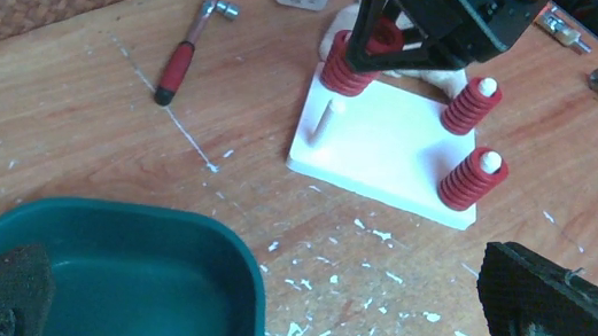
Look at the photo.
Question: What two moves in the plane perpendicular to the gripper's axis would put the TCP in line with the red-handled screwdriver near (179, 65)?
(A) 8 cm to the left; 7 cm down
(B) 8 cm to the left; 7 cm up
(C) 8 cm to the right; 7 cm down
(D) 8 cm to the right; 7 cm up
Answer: (A) 8 cm to the left; 7 cm down

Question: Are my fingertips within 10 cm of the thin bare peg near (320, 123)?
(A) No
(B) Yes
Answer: (A) No

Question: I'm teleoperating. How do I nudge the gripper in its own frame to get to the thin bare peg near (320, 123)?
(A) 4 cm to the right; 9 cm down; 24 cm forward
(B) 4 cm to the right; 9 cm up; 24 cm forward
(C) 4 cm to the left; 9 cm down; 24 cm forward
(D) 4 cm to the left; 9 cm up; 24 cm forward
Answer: (A) 4 cm to the right; 9 cm down; 24 cm forward

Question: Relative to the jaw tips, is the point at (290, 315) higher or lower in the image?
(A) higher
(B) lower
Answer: (B) lower

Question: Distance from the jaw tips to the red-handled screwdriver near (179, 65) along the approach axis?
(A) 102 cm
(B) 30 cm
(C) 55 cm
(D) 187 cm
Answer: (B) 30 cm

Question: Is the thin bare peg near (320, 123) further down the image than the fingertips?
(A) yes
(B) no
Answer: (B) no

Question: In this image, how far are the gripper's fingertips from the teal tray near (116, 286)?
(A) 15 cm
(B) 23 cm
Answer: (B) 23 cm

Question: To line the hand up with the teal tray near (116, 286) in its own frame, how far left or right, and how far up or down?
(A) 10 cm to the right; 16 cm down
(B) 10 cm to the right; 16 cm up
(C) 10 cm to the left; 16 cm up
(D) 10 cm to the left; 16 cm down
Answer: (D) 10 cm to the left; 16 cm down

